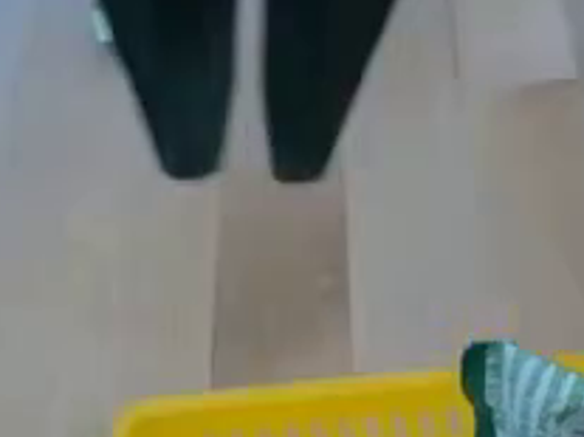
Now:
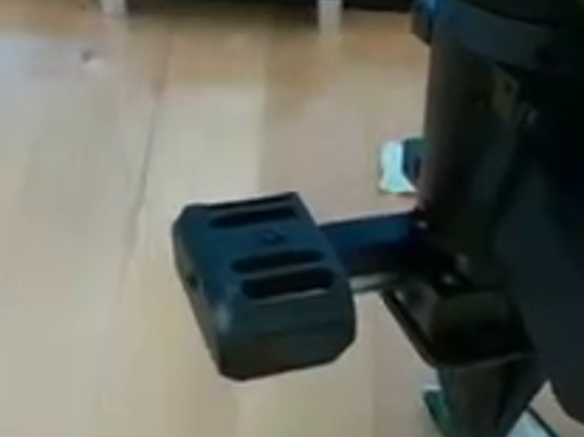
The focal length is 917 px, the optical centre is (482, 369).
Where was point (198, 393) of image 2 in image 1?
[568, 204]
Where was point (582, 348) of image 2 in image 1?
moved
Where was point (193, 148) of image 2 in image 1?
out of view
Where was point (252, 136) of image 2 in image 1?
out of view
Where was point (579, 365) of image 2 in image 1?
moved
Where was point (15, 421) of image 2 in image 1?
[412, 262]
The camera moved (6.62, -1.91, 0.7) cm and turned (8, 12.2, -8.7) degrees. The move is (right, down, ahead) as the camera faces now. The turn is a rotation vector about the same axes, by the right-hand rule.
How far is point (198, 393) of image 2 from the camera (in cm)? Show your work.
In image 1: (568, 204)
Lens distortion: small
Without the rotation = (568, 204) rotated by (-8, -12.2, 8.7) degrees = (387, 334)
Disparity in x = 387 - 198 = 189 px
Pixels from centre = 387 - 482 = -95 px
Depth = (focal length × move right - pixels from centre × move ahead) / disparity = (917 × 6.62 - (-95) × 0.7) / 189 = (6070.54 - (-66.5)) / 189 = 6137.04 / 189 = 32.5 cm
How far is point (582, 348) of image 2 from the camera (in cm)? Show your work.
In image 1: it moved, so can't triangulate
Depth by eye ≈ 20.1 cm
